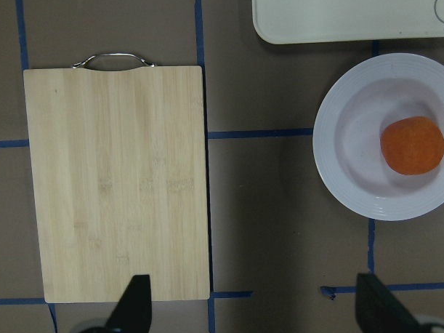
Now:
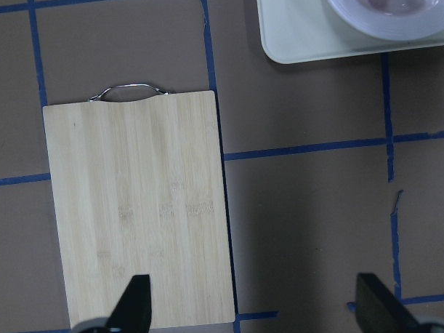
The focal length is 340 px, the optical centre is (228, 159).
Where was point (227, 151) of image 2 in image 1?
[211, 129]
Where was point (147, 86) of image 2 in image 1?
[133, 56]
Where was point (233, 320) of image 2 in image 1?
[208, 297]
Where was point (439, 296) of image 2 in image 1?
[409, 285]
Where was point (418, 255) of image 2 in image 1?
[393, 244]
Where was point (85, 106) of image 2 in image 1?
[68, 73]
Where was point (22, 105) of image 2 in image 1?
[2, 68]
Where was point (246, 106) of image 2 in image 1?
[233, 85]
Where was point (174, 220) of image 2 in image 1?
[154, 195]
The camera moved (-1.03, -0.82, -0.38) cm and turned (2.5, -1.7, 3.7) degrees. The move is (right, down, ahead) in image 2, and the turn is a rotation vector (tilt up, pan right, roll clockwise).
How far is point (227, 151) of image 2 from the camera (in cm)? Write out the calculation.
Match in image 1: (211, 129)
Lens distortion: small
Without the rotation = (211, 129) rotated by (-2.5, 1.7, -3.7) degrees = (220, 145)
Disparity in x = 220 - 227 = -7 px, too small to triangulate
Depth ≈ 48.5 cm
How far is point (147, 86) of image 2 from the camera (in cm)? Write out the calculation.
Match in image 1: (133, 56)
Lens distortion: small
Without the rotation = (133, 56) rotated by (-2.5, 1.7, -3.7) degrees = (139, 79)
Disparity in x = 139 - 147 = -8 px, too small to triangulate
Depth ≈ 47.3 cm
